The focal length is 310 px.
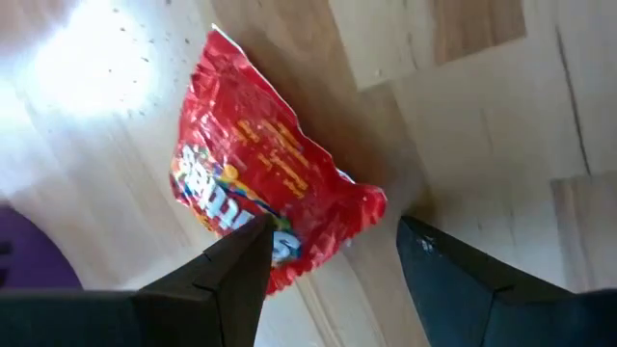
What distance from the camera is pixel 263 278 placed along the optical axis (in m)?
0.089

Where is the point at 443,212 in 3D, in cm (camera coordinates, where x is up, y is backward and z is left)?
(-1.2, -10.0, -4.3)

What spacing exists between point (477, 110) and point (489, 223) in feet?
0.118

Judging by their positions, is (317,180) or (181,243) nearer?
(317,180)

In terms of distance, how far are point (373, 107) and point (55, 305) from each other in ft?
0.278

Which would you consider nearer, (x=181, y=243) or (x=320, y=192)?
(x=320, y=192)

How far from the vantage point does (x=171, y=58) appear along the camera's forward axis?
0.116m

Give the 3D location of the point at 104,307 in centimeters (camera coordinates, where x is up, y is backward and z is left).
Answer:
(-1.4, -3.4, 2.3)

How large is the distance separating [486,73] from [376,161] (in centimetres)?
3.9

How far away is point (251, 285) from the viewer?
76 mm

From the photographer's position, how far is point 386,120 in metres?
0.095

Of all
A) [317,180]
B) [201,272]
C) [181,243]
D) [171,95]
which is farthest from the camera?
[181,243]

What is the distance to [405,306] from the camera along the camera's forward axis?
12.3 centimetres

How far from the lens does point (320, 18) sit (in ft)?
0.296

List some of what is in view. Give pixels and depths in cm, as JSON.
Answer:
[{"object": "red packet", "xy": [264, 203], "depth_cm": 10.5}]

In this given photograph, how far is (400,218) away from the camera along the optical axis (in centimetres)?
10.1

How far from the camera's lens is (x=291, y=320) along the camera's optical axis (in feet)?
0.505

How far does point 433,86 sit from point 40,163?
0.219m
